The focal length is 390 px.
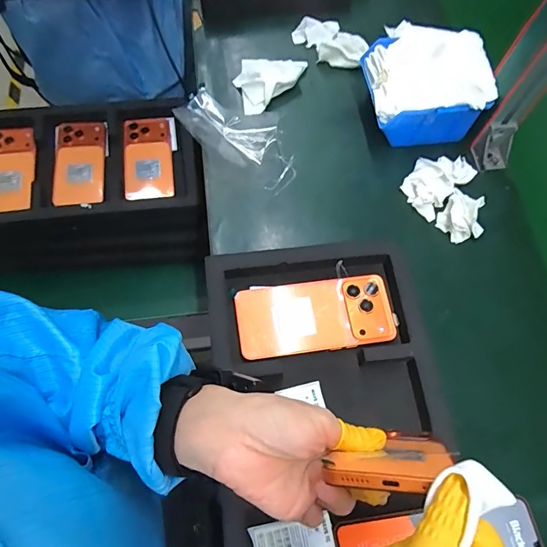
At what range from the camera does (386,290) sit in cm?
43.3

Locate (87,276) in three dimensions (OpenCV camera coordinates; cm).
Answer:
(-32.1, 0.9, 67.3)

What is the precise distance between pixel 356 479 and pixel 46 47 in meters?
0.883

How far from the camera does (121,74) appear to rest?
78.4 centimetres

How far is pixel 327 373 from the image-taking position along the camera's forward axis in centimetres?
39.7

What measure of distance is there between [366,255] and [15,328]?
0.338 meters

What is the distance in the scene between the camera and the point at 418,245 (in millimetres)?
473

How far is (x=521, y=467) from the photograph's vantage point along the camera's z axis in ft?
1.254

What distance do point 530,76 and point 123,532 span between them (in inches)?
22.74

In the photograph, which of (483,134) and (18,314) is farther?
(483,134)

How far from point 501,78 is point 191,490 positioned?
59.4 cm

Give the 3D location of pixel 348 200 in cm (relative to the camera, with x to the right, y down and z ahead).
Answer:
(9.2, -8.8, 50.8)

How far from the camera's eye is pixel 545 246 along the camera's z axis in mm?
1220

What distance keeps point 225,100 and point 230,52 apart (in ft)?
0.318

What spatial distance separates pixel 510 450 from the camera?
39.0 cm

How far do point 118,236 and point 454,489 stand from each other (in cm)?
59.3

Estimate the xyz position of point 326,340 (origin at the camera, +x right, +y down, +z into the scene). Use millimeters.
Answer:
(54, 72, 406)

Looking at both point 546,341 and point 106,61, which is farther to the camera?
point 106,61

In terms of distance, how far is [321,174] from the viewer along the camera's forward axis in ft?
1.708

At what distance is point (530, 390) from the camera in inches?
16.41

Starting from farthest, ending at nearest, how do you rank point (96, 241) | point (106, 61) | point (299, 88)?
point (106, 61), point (96, 241), point (299, 88)

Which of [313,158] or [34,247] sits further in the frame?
[34,247]

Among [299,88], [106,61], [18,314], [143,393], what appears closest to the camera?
[143,393]
